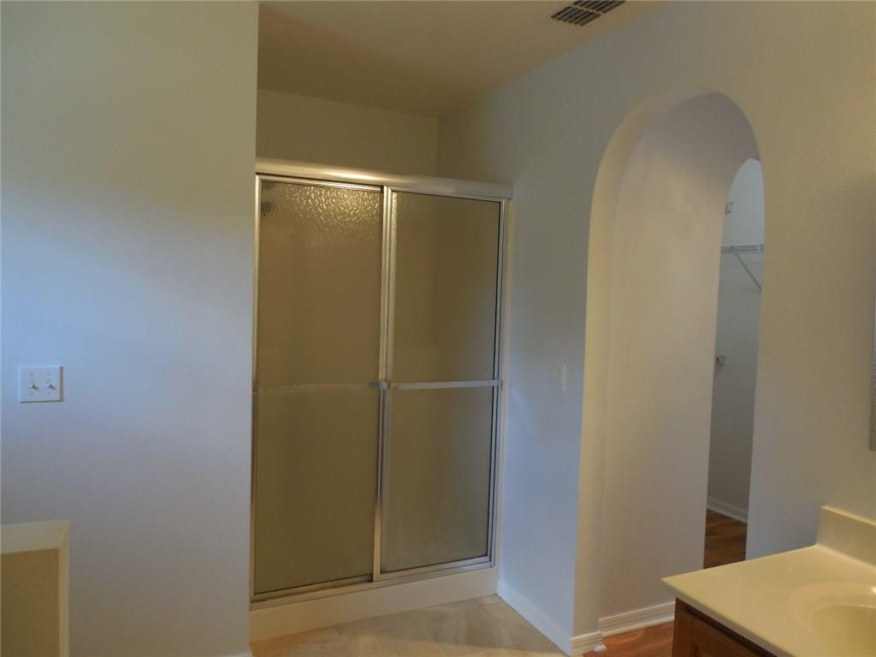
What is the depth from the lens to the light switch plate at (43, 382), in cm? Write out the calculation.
Edges: (18, 384), (63, 384)
Physical size across the view ≈ 14.3 cm
Size in the image = 63 − 18 = 45 px
Focal length ≈ 630 px
Distance = focal length × physical size / size in the image = 630 × 14.3 / 45 = 200.2 cm
